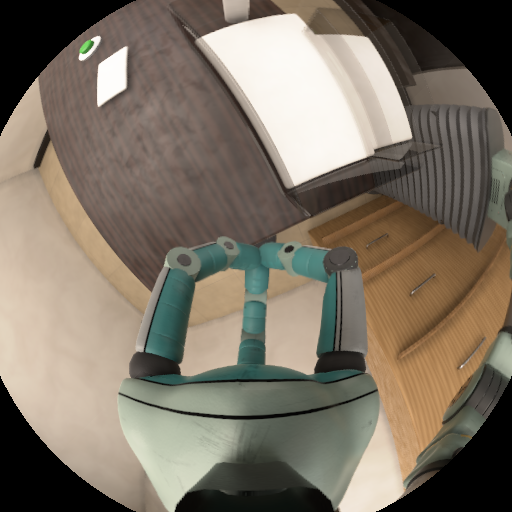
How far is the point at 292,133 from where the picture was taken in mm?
213

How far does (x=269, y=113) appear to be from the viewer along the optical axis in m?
0.194

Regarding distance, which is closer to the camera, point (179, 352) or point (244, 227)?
point (179, 352)

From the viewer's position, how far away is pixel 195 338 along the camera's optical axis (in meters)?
1.566

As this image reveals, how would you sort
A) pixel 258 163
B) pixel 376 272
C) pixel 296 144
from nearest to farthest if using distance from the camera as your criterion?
pixel 296 144 < pixel 258 163 < pixel 376 272

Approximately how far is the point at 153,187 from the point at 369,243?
3.080ft

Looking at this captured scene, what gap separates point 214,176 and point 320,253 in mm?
247

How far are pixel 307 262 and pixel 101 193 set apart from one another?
0.418m

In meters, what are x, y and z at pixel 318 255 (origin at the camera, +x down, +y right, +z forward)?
(0.000, 0.033, 0.085)

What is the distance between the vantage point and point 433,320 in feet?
1.119

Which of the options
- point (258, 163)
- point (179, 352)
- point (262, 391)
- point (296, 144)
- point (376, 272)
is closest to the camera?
point (262, 391)

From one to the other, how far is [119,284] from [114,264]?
26.5cm

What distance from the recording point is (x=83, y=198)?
237 mm

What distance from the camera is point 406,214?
77.1cm

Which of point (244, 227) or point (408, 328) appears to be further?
point (408, 328)

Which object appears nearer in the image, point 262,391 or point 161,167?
point 262,391

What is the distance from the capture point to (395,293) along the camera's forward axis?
0.523 meters

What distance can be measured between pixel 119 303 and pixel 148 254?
167.6 cm

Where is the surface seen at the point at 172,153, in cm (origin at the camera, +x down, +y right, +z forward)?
(-17.6, -14.4, 23.2)

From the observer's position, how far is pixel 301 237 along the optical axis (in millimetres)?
1223

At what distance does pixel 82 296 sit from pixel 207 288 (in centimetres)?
128.5

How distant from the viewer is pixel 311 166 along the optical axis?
0.797ft

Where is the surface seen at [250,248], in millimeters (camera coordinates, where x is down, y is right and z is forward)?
(-5, -4, 113)
